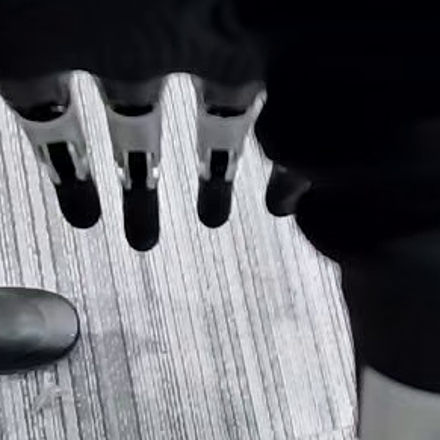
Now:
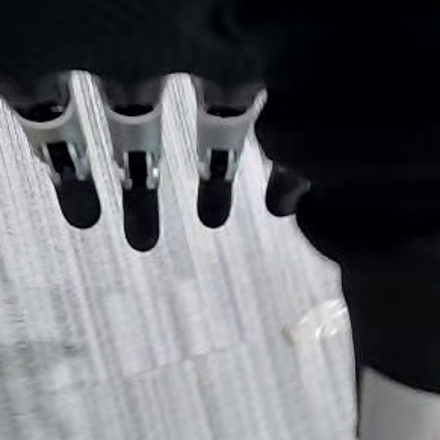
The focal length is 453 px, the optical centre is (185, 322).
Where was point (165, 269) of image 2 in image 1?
hidden
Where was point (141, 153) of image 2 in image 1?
on the gripper
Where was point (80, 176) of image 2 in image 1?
on the gripper
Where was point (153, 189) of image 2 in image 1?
on the gripper
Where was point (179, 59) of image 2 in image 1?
on the gripper
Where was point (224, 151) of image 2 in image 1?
on the gripper
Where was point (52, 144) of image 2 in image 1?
on the gripper
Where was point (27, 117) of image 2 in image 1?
on the gripper
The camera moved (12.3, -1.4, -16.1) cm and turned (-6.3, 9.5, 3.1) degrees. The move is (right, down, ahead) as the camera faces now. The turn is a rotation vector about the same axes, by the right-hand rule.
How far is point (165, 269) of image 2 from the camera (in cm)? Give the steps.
Same point in image 1: hidden, so can't triangulate
Estimated depth: about 60.2 cm
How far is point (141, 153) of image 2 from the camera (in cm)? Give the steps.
Same point in image 1: it moves with the camera, so can't triangulate
Estimated depth: about 14.9 cm
